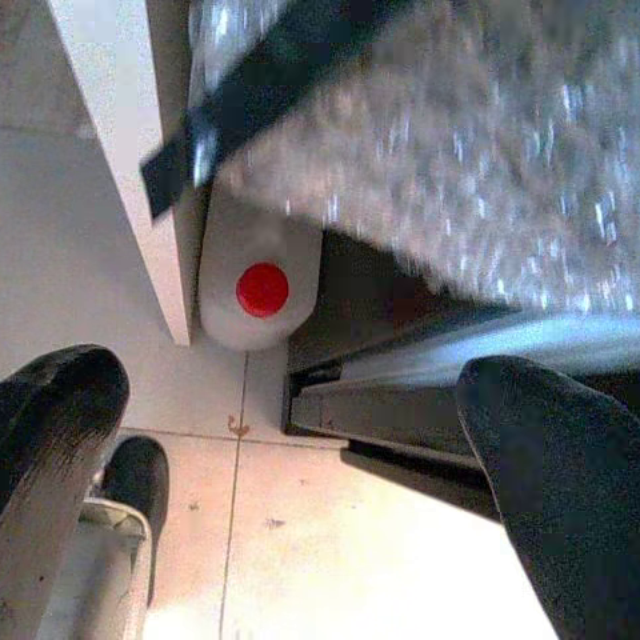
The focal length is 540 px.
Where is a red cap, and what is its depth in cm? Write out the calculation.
Position in the image: (260, 287)
Edge pixels: (240, 305), (285, 275)
Apparent size = √((285 - 240)² + (305 - 275)²) = 54 px
Real size ≈ 4.8 cm
Depth = focal length × real size / apparent size = 540 × 4.8 / 54 = 48.0 cm
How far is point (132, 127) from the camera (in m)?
0.15
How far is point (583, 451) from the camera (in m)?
0.07
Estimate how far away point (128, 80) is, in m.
0.13
